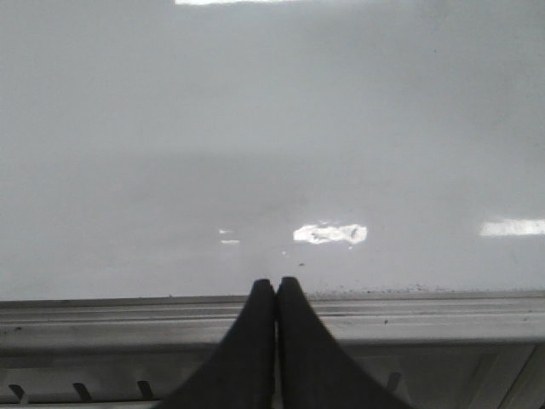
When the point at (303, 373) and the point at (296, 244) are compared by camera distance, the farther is the point at (296, 244).
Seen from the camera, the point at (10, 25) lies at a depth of 0.19 m.
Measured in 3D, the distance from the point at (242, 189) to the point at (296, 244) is 0.03 m.
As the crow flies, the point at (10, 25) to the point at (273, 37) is 0.12 m.
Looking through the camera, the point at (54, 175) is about 0.19 m away.
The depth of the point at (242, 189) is 0.19 m.
